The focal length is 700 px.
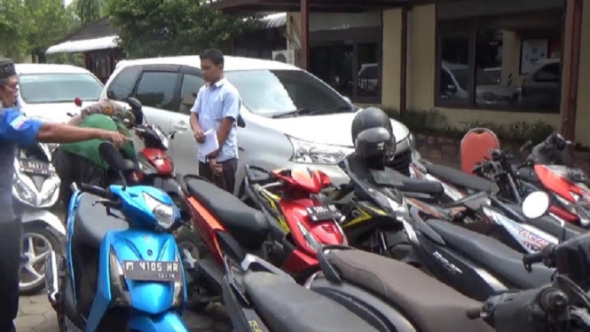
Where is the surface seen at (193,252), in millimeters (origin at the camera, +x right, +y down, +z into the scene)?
(-698, 597, 4844)

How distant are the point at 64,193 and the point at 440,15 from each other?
813 centimetres

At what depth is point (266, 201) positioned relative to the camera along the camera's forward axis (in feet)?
15.5

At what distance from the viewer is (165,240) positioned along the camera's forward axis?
3342mm

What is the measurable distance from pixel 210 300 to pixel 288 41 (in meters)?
11.8

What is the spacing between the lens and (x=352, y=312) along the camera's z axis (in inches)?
103

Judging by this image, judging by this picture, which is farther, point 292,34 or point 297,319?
point 292,34

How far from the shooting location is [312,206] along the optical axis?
4.46 metres

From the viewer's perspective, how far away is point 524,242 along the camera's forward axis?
351cm

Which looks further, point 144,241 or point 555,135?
point 555,135

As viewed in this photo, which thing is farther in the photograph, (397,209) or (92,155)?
(92,155)

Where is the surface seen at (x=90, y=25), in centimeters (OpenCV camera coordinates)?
(-839, -578, 2886)

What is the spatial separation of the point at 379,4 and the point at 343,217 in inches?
351

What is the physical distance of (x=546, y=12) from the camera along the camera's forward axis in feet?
34.1

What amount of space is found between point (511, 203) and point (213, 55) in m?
2.86

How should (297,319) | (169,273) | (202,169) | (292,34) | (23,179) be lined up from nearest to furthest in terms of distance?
1. (297,319)
2. (169,273)
3. (23,179)
4. (202,169)
5. (292,34)

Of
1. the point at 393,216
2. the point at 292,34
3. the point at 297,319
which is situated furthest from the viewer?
the point at 292,34

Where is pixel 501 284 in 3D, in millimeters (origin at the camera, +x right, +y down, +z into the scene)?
(905, 518, 3072)

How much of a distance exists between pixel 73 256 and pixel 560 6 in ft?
28.0

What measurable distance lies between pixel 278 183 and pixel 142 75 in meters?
4.36

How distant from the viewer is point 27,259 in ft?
16.8

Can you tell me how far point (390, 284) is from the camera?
8.76 feet

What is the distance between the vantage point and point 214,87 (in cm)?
595
